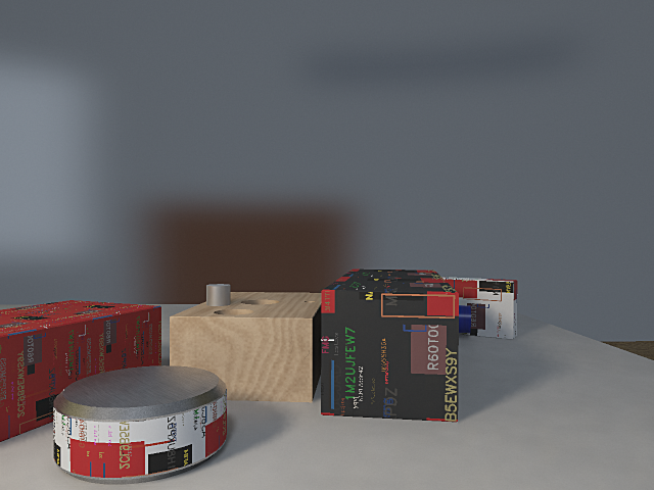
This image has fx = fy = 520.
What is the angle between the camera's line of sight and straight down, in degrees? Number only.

89

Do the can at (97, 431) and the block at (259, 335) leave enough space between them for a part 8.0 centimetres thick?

No

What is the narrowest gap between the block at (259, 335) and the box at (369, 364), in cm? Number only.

1.0

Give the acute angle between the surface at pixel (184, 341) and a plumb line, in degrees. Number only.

0

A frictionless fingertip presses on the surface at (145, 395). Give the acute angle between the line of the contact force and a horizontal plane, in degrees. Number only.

90

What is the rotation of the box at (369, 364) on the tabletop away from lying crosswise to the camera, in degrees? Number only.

82

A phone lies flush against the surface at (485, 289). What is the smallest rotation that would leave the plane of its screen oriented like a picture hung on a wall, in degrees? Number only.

0

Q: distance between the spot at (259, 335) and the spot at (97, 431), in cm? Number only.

13.7

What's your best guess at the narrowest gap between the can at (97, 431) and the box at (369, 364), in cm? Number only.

6.4

